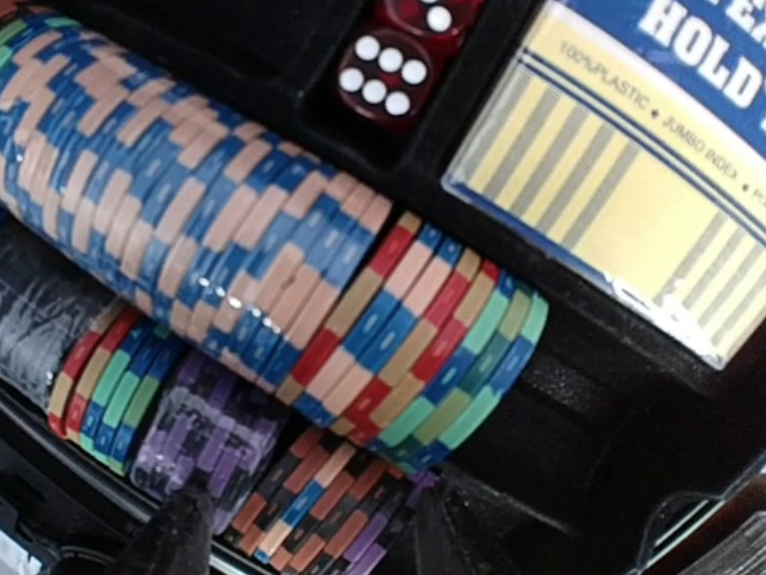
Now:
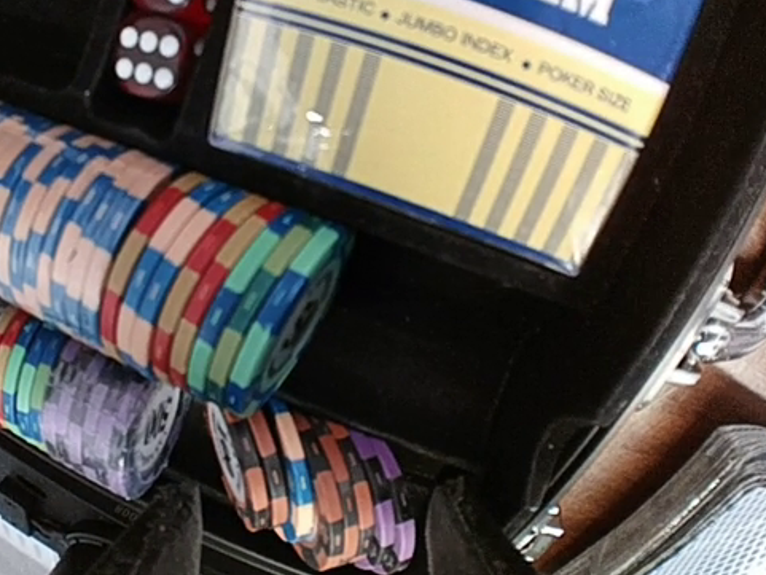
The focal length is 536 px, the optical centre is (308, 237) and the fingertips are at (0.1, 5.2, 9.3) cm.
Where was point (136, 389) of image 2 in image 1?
[267, 427]
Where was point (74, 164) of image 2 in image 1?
[288, 174]
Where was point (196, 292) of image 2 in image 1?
[432, 347]
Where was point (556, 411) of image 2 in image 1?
[675, 485]
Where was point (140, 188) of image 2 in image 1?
[371, 220]
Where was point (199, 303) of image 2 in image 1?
[433, 359]
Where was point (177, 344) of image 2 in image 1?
[391, 398]
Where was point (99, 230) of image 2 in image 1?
[327, 259]
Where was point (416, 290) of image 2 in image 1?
[555, 359]
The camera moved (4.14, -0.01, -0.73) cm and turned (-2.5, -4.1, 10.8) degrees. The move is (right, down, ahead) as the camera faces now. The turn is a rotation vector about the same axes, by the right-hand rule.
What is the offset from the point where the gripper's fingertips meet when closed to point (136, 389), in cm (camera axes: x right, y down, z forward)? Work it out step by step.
Same point in image 1: (267, 427)
Lens distortion: small
With the camera's turn undone = (267, 427) rotated by (2.5, 4.1, -10.8) degrees = (339, 402)
Shift in x = 339 - 136 = 203 px
Pixels from centre = 339 - 308 = 31 px
Depth = (focal length * move right - pixels from centre * move ahead) / shift = (536 * 4.14 - 31 * (-0.73)) / 203 = (2219.04 - (-22.63)) / 203 = 2241.67 / 203 = 11.0 cm
Right of the camera ≈ -3.8 cm
Down from the camera ≈ 3.3 cm
From the fingertips = (right, down, depth) - fingertips = (-3.8, 3.3, 11.0) - (0.1, 5.2, 9.3) = (-3.9, -1.9, 1.7) cm
Would closing now pinch that exact spot? no
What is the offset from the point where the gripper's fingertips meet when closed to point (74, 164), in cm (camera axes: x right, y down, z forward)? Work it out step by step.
Same point in image 1: (288, 174)
Lens distortion: significant, but it mostly cancels in the depth
With the camera's turn undone = (288, 174) rotated by (2.5, 4.1, -10.8) degrees = (312, 152)
Shift in x = 312 - 74 = 238 px
Pixels from centre = 312 - 308 = 4 px
Depth = (focal length * move right - pixels from centre * move ahead) / shift = (536 * 4.14 - 4 * (-0.73)) / 238 = (2219.04 - (-2.92)) / 238 = 2221.96 / 238 = 9.3 cm
Right of the camera ≈ -4.4 cm
Down from the camera ≈ -1.4 cm
From the fingertips = (right, down, depth) - fingertips = (-4.4, -1.4, 9.3) - (0.1, 5.2, 9.3) = (-4.5, -6.6, 0.0) cm
Would closing now pinch that exact spot? no
